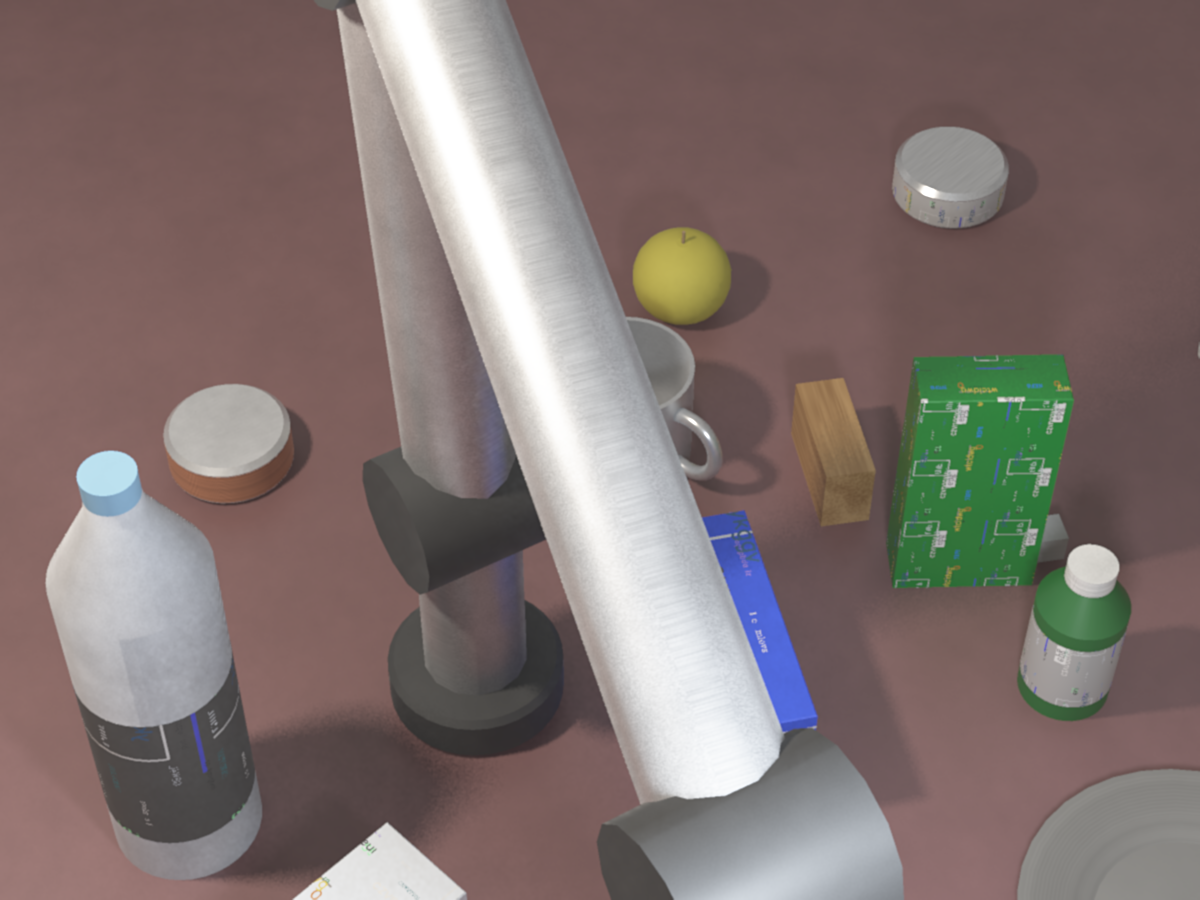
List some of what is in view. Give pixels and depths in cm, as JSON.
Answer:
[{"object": "can", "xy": [950, 177], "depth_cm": 171.1}, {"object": "block", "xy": [832, 452], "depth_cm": 150.4}]

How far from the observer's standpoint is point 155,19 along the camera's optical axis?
1894mm

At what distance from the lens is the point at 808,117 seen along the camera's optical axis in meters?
1.811

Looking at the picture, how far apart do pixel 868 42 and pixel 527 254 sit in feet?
3.259

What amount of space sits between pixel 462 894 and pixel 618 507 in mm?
410

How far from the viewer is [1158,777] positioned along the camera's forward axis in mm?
1376

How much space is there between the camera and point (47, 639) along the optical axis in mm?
1462

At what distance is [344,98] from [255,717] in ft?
1.978

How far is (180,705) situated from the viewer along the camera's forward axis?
1.224 meters

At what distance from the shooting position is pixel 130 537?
3.786 ft

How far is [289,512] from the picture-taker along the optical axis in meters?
1.534

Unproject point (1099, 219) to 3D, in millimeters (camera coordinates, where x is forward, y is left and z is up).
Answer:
(1732, -378, 175)

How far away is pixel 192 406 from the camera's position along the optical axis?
61.07 inches

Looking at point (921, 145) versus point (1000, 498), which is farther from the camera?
point (921, 145)

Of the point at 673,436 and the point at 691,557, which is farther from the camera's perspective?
the point at 673,436

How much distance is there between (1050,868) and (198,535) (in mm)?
531

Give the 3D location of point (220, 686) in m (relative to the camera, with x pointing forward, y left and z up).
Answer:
(1.245, 0.207, -0.129)

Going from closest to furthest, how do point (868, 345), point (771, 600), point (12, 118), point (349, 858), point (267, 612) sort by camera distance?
point (349, 858) → point (771, 600) → point (267, 612) → point (868, 345) → point (12, 118)
